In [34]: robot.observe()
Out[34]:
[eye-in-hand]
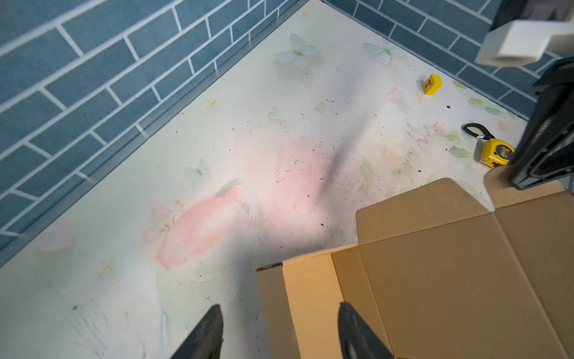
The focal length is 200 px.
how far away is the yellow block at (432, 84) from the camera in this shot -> 478 mm
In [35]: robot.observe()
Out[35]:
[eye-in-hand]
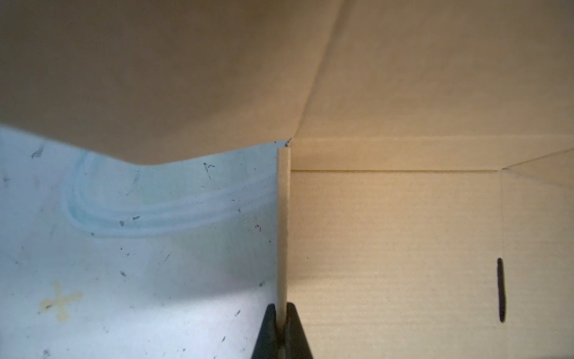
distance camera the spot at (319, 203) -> 131 mm
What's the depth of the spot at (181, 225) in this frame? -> 131 mm
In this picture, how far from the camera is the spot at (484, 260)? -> 132 mm
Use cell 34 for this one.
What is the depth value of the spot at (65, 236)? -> 321 mm
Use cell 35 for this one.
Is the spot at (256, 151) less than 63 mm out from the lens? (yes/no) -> No
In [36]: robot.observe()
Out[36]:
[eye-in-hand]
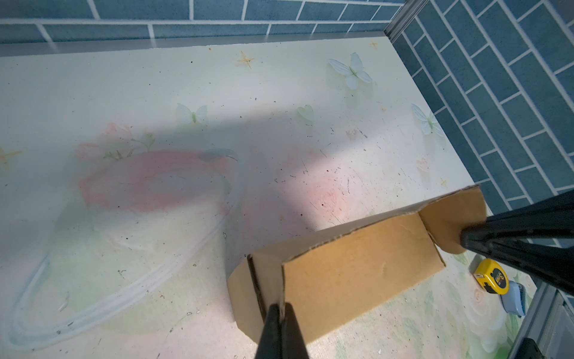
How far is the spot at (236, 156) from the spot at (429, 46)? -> 637 mm
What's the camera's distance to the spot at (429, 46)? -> 558 mm
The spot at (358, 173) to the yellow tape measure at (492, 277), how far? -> 333 mm
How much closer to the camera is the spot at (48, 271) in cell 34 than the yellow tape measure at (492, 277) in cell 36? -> 95 mm
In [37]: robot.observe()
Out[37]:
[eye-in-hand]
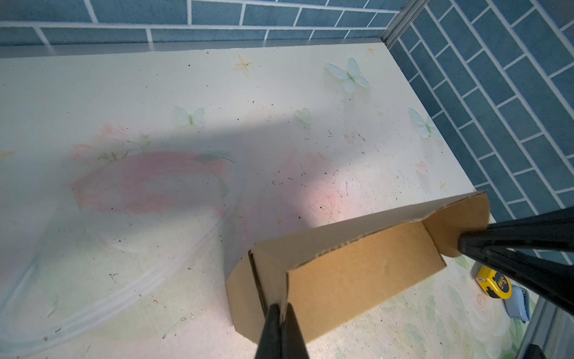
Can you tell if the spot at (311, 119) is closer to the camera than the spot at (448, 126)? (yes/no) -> Yes
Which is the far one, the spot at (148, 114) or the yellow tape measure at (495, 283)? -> The yellow tape measure at (495, 283)
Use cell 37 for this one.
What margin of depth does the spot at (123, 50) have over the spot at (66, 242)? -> 93 mm
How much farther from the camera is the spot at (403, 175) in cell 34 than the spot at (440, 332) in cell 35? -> 284 mm
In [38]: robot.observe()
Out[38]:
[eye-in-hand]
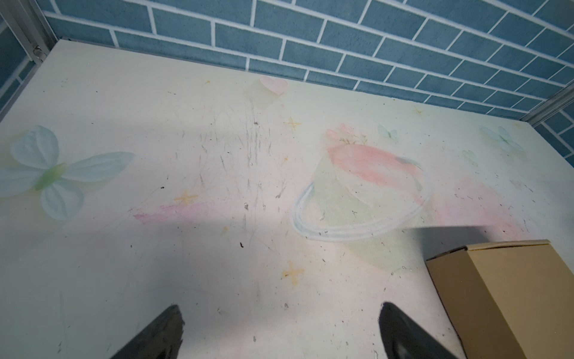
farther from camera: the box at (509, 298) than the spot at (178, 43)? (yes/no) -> No
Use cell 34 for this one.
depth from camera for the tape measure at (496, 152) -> 429 mm
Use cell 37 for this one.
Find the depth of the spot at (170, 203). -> 251 mm
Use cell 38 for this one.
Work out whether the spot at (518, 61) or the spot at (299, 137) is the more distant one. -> The spot at (518, 61)
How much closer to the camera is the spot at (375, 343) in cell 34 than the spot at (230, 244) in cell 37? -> 192 mm
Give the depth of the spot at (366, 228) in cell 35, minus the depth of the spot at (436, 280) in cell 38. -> -110 mm
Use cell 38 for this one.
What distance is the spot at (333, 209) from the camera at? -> 263 mm
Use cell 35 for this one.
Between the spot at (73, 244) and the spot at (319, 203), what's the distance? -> 158 mm
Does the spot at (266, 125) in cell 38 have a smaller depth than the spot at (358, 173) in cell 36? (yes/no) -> Yes
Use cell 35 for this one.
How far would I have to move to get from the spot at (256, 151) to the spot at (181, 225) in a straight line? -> 65 mm
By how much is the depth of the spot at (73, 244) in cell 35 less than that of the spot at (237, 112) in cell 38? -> 182 mm
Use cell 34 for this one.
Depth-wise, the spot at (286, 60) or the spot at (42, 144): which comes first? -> The spot at (42, 144)
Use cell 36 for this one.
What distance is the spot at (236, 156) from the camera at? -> 301 mm
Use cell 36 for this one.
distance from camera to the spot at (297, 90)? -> 384 mm
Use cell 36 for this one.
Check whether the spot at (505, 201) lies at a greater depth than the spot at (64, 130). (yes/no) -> Yes
